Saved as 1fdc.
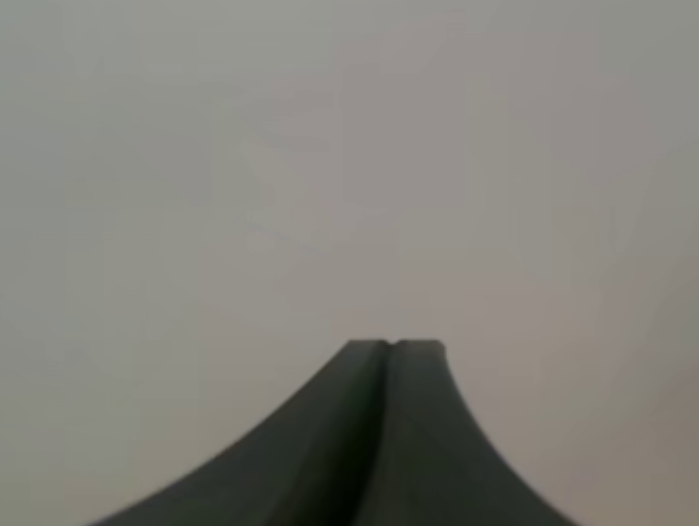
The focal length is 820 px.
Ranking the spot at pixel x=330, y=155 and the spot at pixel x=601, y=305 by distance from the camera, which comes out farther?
spot at pixel x=601, y=305
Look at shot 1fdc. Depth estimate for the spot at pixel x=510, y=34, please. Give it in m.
0.309
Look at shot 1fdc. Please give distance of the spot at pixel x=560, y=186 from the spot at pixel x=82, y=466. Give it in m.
0.295
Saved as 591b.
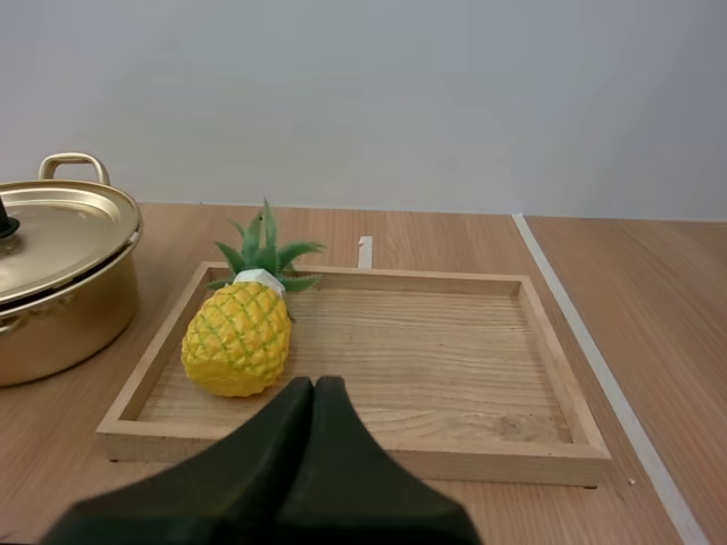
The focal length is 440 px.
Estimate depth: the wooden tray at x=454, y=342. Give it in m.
0.305
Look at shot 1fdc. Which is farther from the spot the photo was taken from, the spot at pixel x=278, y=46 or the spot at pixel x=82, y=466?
spot at pixel x=82, y=466
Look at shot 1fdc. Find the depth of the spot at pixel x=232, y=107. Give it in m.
0.331
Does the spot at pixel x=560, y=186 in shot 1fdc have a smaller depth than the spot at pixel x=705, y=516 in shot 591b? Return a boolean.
False
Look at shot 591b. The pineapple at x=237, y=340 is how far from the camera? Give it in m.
0.235
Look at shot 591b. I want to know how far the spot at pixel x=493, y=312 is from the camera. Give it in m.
0.331
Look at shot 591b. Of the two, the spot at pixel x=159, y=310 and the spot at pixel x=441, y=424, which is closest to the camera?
spot at pixel x=441, y=424
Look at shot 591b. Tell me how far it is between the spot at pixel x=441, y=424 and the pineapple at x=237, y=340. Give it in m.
0.123
